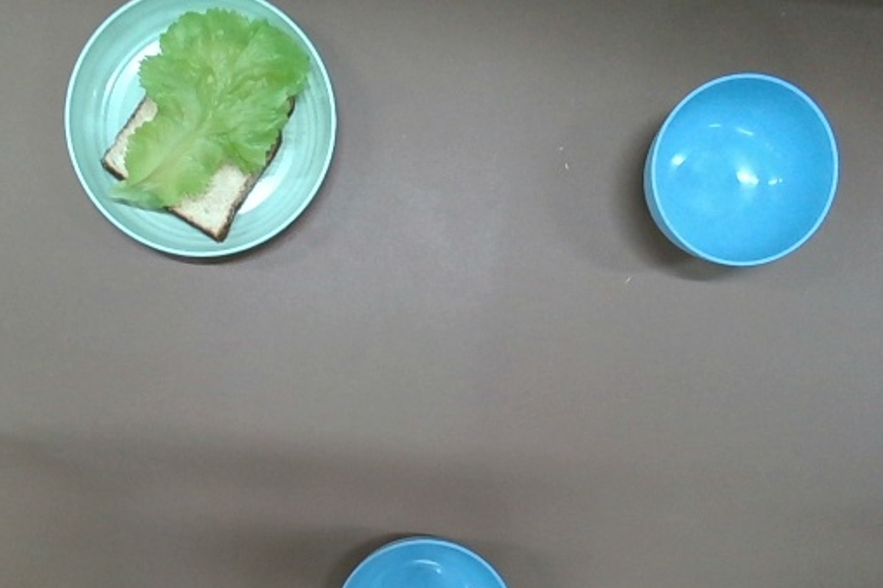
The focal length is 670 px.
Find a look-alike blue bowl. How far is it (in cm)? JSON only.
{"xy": [745, 156], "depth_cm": 50.3}
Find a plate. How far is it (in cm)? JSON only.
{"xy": [104, 91], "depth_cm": 49.4}
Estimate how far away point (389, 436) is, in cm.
53.1
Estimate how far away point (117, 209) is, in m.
0.497
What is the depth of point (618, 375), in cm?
52.9
